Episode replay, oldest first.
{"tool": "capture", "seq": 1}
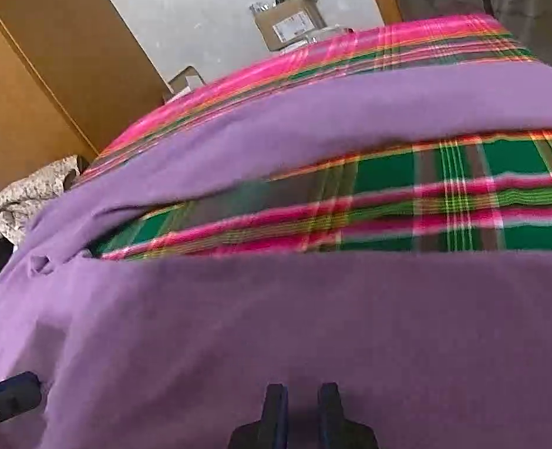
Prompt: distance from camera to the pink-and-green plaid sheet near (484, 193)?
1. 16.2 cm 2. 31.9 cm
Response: 1

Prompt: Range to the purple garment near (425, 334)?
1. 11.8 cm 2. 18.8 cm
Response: 1

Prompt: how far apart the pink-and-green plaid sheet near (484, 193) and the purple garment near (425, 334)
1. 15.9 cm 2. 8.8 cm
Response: 2

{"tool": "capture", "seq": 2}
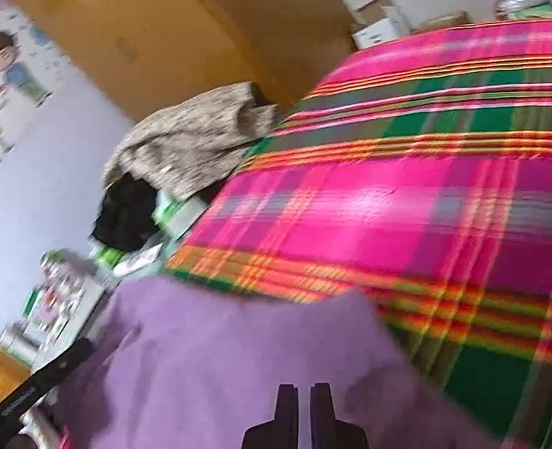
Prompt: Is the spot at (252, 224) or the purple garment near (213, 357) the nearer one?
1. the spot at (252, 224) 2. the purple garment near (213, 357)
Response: 2

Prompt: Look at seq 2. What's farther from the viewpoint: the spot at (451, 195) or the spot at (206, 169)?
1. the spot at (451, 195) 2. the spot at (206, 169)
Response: 2

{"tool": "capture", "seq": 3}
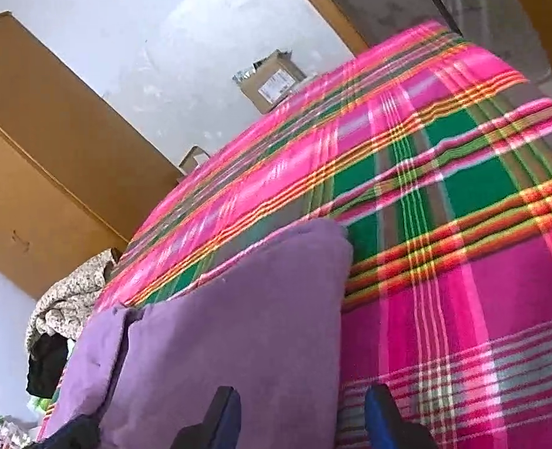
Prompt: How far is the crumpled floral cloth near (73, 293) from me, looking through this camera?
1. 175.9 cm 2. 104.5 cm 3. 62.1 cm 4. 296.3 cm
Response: 2

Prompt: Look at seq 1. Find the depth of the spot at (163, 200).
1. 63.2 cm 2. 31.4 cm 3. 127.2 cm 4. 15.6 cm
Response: 2

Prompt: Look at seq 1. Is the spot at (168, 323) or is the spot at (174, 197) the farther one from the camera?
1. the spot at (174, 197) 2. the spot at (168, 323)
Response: 1

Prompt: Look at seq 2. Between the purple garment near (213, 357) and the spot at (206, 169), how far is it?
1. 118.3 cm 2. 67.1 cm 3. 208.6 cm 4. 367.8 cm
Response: 2

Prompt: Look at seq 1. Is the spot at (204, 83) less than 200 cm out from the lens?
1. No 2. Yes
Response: 2

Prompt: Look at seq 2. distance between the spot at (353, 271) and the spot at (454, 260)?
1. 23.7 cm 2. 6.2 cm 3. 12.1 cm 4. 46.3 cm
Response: 2

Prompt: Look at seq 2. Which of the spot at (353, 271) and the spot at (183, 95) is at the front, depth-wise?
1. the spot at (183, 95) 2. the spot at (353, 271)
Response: 2

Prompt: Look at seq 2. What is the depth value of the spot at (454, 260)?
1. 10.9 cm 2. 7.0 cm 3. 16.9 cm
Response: 3

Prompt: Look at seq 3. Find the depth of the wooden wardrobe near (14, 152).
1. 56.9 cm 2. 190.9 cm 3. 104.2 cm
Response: 3

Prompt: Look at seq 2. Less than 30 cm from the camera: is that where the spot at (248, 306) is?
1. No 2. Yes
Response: 2

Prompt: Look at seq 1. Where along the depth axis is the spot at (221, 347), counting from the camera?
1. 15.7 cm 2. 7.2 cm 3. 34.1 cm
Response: 1

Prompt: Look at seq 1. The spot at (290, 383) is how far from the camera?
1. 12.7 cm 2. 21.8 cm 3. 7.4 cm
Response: 1

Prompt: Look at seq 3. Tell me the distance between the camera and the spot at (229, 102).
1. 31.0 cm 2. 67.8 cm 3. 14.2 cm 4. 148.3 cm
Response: 4

